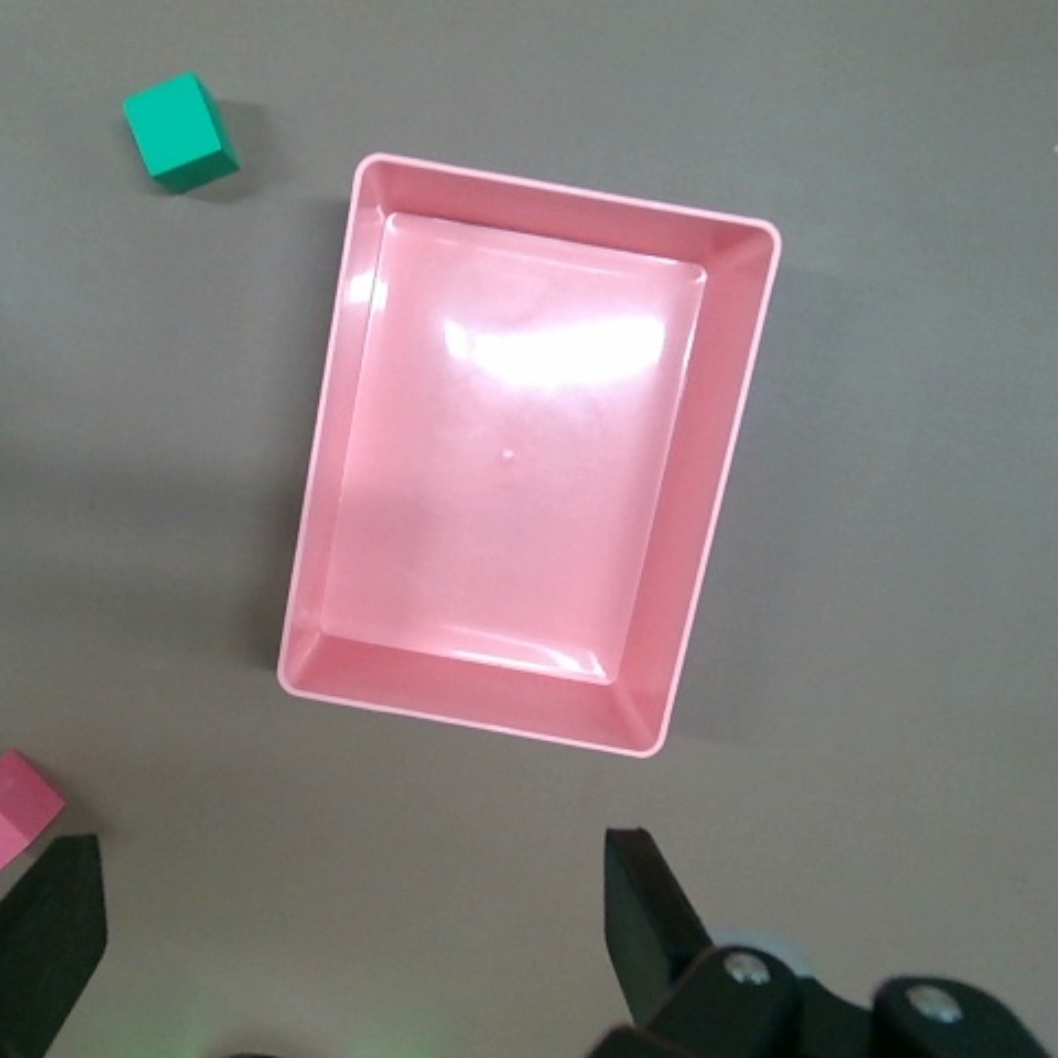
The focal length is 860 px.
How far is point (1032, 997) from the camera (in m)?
0.647
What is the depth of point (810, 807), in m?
0.629
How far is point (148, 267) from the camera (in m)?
0.585
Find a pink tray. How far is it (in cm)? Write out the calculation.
Pixel: (702, 532)
Edge pixels: (476, 727), (571, 189)
Size in pixels = √((571 − 476)² + (727 − 189)²) = 546 px
Actual size ≈ 32.5 cm
Distance = focal length × actual size / size in pixels = 860 × 32.5 / 546 = 51.2 cm
